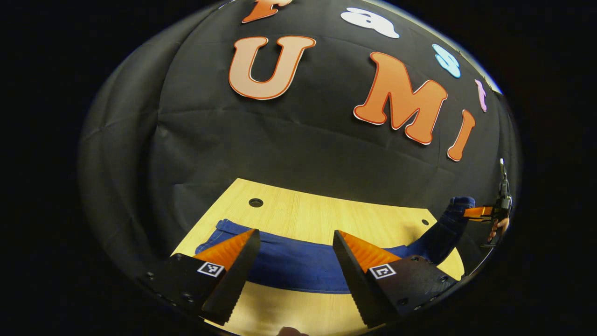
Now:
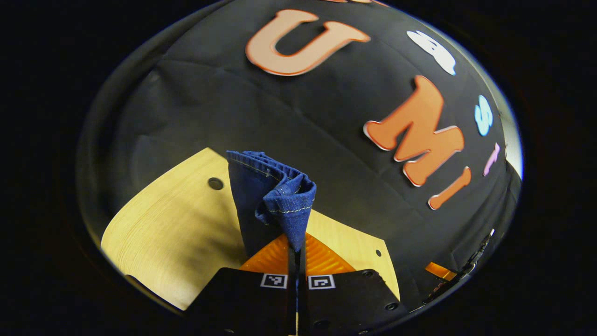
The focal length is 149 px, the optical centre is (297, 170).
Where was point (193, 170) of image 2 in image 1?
[232, 199]
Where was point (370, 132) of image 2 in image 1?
[360, 115]
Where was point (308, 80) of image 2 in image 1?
[292, 93]
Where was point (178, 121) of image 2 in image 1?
[202, 163]
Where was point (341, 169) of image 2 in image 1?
[355, 155]
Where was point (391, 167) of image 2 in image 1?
[394, 136]
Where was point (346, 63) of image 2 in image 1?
[312, 69]
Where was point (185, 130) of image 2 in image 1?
[212, 169]
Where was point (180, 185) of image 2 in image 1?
[226, 213]
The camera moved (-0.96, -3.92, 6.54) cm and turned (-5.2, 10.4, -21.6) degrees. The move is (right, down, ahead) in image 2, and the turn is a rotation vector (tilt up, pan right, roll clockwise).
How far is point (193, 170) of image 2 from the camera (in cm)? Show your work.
Match in image 1: (232, 199)
Lens distortion: too large to triangulate
Depth: about 43.6 cm
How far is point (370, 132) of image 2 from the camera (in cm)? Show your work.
Match in image 1: (360, 115)
Lens distortion: too large to triangulate
Depth: about 35.6 cm
